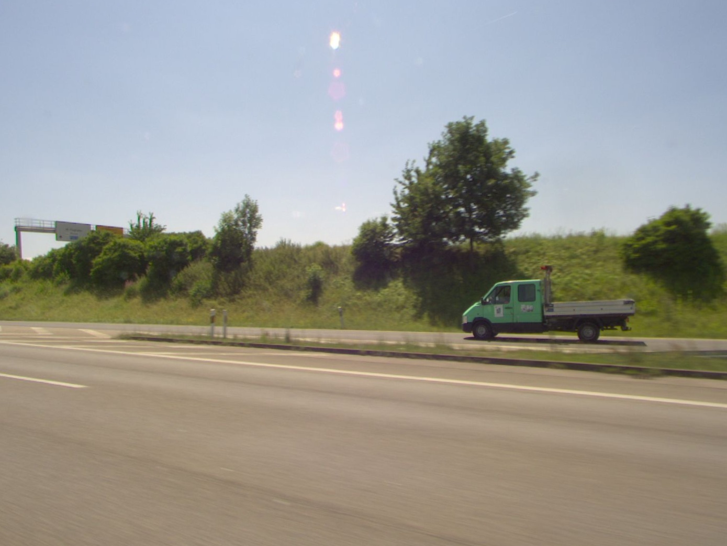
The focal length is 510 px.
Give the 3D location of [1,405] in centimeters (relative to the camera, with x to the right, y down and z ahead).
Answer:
(-502, 177, 687)

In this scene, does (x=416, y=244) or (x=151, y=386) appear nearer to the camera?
(x=151, y=386)

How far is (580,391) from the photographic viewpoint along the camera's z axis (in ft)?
28.2

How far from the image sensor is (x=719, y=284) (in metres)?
23.3

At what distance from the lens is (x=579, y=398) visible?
7842 millimetres

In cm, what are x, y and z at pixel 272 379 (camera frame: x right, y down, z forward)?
(-167, 187, 931)

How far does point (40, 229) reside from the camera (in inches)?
2673

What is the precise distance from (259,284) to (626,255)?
21.8m

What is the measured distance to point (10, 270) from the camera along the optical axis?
5243 centimetres

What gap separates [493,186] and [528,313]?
34.6 ft

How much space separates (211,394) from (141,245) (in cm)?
3918

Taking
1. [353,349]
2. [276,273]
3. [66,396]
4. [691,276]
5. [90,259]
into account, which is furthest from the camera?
[90,259]

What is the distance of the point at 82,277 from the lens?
4636 centimetres

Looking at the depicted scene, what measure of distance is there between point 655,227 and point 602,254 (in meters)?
2.99

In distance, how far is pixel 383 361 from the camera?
12249 millimetres

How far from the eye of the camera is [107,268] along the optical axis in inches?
1701

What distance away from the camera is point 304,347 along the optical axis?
14566mm

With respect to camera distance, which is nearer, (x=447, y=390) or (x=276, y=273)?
(x=447, y=390)

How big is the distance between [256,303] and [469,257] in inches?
542

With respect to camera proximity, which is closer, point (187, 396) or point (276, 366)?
point (187, 396)

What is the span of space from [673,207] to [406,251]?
1477 centimetres

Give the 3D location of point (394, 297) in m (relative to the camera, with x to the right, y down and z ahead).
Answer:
(1.77, 1.37, 29.17)

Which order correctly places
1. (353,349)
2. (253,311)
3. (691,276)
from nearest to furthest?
1. (353,349)
2. (691,276)
3. (253,311)
